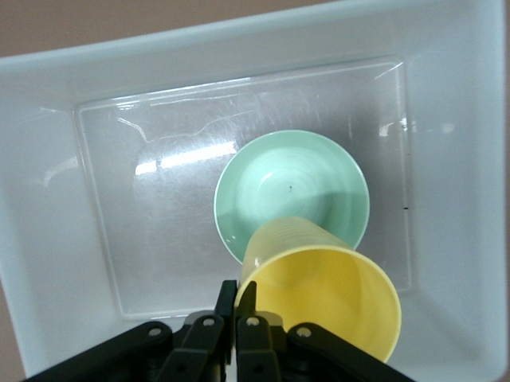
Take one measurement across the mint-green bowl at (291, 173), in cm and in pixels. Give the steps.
Actual size ≈ 12.1 cm
Opposite edges: (214, 201), (365, 183)
Size in pixels = √((365 - 214)² + (201 - 183)²) = 152 px
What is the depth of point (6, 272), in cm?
20.6
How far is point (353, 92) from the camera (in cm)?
26.7
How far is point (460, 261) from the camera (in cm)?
22.5
